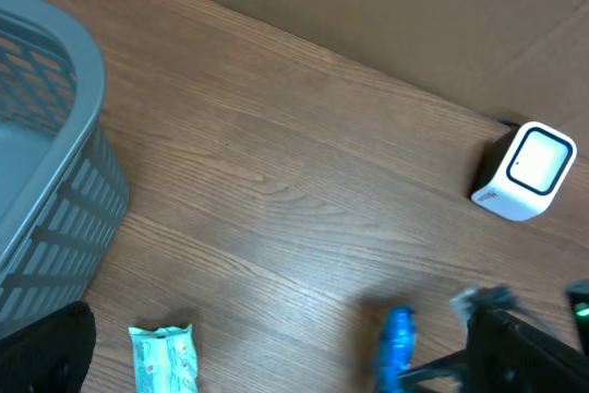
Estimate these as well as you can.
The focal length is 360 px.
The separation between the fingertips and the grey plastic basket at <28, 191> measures 195 mm.
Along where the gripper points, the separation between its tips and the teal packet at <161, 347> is 221 mm.
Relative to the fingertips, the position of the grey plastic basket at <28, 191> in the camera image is higher.
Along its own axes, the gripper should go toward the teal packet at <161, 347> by 135 mm left and 265 mm down.
